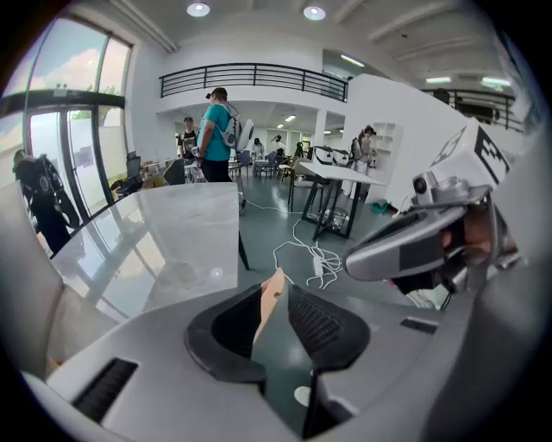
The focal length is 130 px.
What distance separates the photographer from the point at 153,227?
0.279m

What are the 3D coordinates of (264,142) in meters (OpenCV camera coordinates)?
(-0.424, -3.403, 5.169)

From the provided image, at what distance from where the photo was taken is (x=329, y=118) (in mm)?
4118

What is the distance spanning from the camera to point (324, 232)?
1.600m

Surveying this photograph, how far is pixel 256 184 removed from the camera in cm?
333.8

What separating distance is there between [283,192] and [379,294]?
250.0 cm

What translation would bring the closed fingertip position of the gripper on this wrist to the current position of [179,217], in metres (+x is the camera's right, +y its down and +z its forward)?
(-0.278, -0.059, 0.215)

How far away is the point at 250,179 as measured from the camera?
12.092 feet

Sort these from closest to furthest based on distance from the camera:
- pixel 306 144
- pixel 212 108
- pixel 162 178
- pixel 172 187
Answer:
pixel 172 187 < pixel 212 108 < pixel 162 178 < pixel 306 144

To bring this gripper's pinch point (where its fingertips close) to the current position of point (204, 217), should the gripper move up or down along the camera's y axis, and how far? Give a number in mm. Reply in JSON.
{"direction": "up", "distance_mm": 61}

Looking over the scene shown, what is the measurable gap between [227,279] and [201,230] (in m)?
0.156

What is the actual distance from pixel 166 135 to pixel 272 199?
15.637 feet

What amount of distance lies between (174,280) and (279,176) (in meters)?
4.318

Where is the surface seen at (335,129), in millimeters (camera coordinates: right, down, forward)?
(3130, -4669, 5516)

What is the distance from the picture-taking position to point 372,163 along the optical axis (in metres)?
2.666

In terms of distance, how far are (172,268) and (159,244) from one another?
90 millimetres

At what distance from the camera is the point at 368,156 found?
7.054 ft

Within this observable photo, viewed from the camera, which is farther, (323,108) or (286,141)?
(286,141)

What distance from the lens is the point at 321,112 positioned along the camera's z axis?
11.080 feet

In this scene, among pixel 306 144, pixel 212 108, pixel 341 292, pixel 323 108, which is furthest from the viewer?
pixel 306 144

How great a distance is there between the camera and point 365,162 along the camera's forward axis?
2.215 meters

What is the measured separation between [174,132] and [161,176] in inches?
103.26

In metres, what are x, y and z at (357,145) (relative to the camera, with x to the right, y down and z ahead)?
(1.650, -1.474, 2.106)

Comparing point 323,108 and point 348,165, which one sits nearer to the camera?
point 348,165

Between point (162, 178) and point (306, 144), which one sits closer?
point (162, 178)

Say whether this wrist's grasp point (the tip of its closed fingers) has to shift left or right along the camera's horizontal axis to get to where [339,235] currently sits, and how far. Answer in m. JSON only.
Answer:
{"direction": "right", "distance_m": 0.818}

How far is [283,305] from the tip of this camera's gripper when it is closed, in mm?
900
